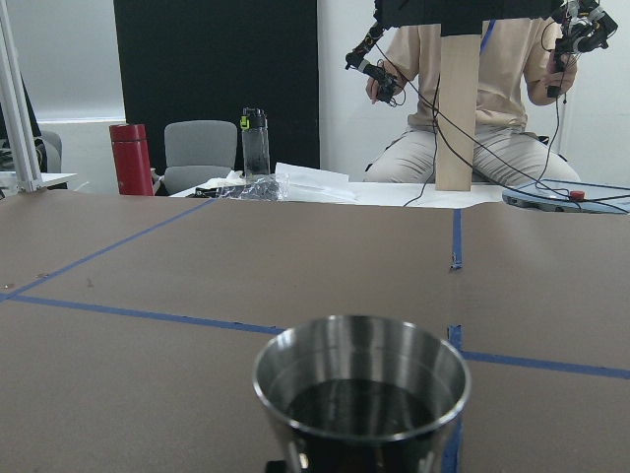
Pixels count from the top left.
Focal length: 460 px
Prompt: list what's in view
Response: A metal cup, blue tape lines, a red bottle, a clear bottle, a grey chair, a plastic bag, cables and a seated person holding handheld devices.

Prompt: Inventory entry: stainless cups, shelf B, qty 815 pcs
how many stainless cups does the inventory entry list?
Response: The entry lists 815 pcs of stainless cups.

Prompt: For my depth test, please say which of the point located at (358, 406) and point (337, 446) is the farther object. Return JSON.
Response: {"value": "point located at (358, 406)"}

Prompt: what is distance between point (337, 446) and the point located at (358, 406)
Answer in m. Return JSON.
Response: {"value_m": 0.031}

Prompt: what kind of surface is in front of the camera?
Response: A brown tabletop with blue tape lines

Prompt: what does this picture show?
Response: A shiny metal cup is close to the camera over a brown surface marked with blue tape, with a seated person and some bottles in the background.

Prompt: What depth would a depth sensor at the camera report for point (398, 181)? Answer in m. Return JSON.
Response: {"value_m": 1.447}

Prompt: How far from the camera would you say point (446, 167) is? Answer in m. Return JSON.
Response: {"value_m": 1.237}

